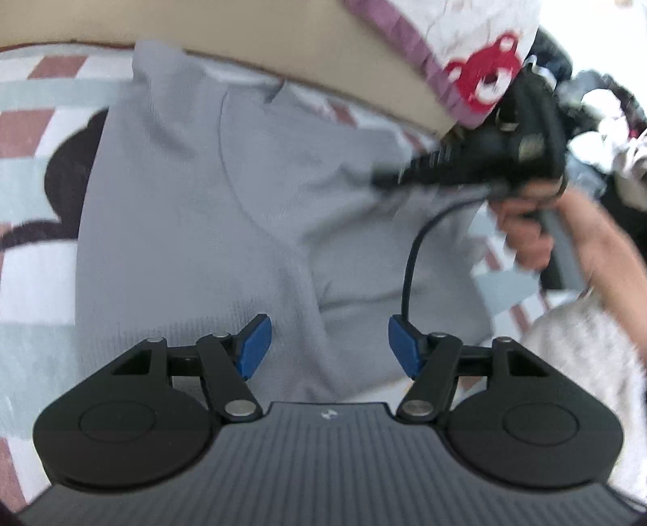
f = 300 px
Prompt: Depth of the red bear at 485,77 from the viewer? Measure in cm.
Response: It's roughly 53.2 cm from the lens.

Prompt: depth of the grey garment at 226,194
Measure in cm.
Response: The camera is 22.3 cm from the grey garment at 226,194.

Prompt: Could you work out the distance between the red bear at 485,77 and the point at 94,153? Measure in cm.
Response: Roughly 72.5 cm.

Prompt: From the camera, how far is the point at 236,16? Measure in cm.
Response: Looks like 30.7 cm.

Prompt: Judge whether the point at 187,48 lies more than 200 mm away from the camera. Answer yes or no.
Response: yes

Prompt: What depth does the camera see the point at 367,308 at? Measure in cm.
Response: About 24.8 cm.

